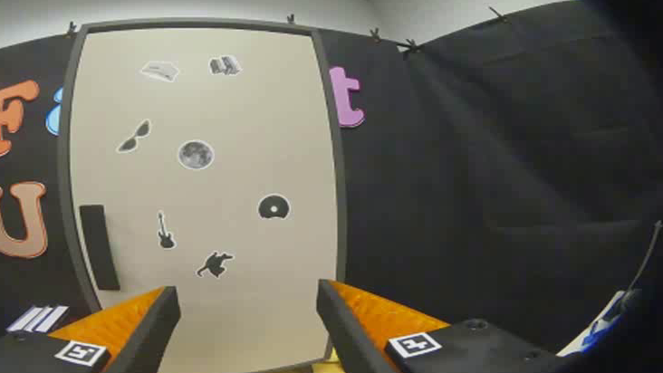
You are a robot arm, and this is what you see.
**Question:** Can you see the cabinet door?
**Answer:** yes

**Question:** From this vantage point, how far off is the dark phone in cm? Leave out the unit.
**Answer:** not found

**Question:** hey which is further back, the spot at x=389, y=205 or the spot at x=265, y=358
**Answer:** spot at x=389, y=205

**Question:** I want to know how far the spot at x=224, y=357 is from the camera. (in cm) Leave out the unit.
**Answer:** 39.6

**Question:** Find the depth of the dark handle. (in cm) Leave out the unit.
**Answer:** 26.2

